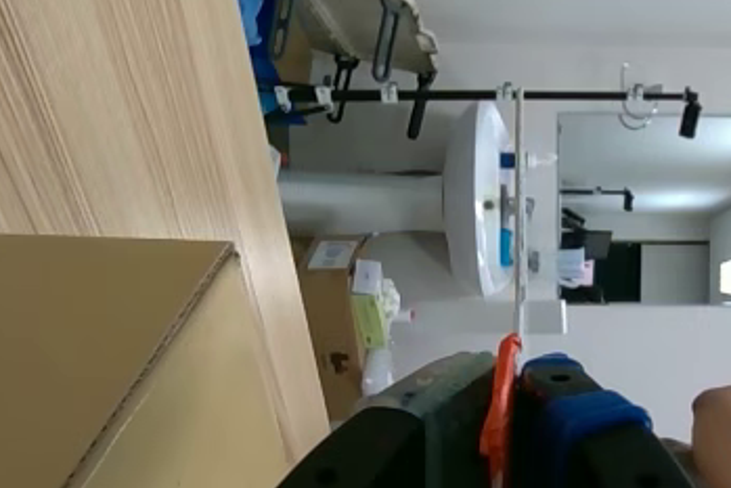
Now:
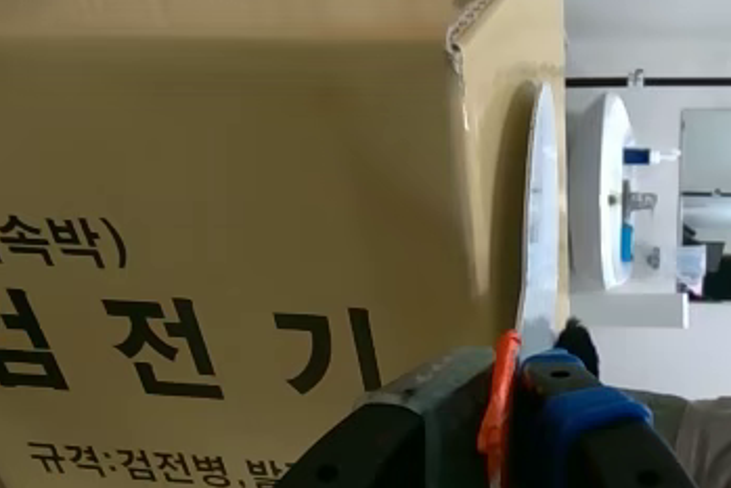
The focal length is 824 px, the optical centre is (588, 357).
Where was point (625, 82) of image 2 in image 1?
[493, 95]
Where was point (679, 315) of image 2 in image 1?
[559, 321]
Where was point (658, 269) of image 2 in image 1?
[538, 272]
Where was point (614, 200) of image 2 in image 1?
[491, 204]
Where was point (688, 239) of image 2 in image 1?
[570, 237]
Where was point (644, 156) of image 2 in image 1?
[521, 159]
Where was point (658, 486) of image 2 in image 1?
on the gripper
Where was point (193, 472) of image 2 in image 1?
out of view
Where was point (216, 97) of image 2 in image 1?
out of view
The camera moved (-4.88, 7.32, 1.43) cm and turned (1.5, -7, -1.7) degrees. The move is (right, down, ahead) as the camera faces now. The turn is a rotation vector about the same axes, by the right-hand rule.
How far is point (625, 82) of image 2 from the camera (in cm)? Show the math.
In image 1: (493, 95)
Lens distortion: small
Corrected for the turn = (493, 95) rotated by (-1.5, 7, 1.7) degrees = (602, 119)
Disparity in y = 119 - 82 = 37 px
Pixels from centre = 119 - 357 = -238 px
Depth = (focal length * move down - pixels from centre * move ahead) / disparity = (824 * 7.32 - (-238) * 1.43) / 37 = (6031.68 - (-340.34)) / 37 = 6372.02 / 37 = 172.2 cm
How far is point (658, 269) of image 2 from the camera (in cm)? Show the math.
In image 1: (538, 272)
Lens distortion: small
Corrected for the turn = (538, 272) rotated by (-1.5, 7, 1.7) degrees = (641, 294)
Disparity in y = 294 - 269 = 25 px
Pixels from centre = 294 - 357 = -63 px
Depth = (focal length * move down - pixels from centre * move ahead) / disparity = (824 * 7.32 - (-63) * 1.43) / 25 = (6031.68 - (-90.09)) / 25 = 6121.77 / 25 = 244.9 cm
